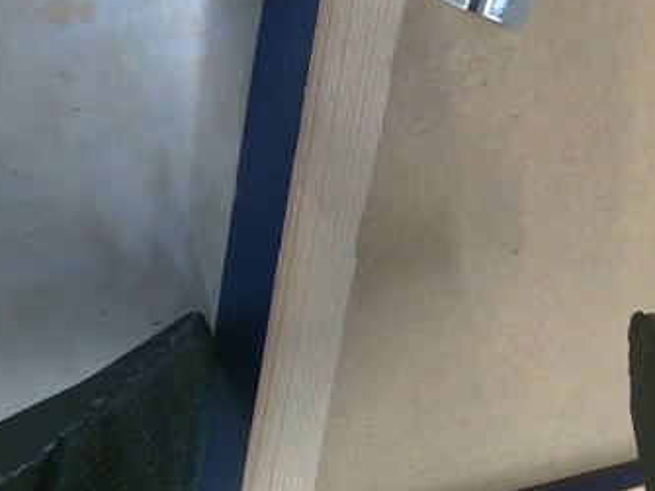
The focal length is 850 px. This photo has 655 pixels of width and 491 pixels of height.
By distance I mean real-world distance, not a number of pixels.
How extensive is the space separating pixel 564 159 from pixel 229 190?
0.072 meters

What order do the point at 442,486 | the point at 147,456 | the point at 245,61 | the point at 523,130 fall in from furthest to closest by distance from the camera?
the point at 442,486, the point at 523,130, the point at 245,61, the point at 147,456

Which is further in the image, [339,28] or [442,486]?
[442,486]

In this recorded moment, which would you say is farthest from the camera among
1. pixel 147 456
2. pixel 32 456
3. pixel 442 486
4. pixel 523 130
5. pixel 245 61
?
pixel 442 486

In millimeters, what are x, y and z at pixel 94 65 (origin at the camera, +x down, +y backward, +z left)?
(-27, -130, 34)

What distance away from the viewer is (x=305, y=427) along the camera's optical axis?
0.505ft

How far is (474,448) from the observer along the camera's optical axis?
19.4cm

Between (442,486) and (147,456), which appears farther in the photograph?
(442,486)

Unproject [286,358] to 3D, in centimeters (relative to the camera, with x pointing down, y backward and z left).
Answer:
(1.9, -14.6, 0.7)

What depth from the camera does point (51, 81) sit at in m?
0.129

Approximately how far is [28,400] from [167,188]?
42 mm

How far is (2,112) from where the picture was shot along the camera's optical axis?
0.127 meters

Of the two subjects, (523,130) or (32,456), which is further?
(523,130)

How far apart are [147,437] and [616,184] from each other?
4.72 inches

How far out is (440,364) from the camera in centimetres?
17.9

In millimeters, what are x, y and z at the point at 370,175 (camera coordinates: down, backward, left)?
(-12, -141, -8)

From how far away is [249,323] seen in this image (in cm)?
14.7

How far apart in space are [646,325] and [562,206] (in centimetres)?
5.1

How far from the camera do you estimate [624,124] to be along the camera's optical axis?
18.0 centimetres

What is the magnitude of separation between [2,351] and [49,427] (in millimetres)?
48

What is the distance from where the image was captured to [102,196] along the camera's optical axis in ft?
0.455

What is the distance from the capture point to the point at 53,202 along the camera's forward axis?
5.33 inches

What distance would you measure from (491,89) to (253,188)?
0.050m
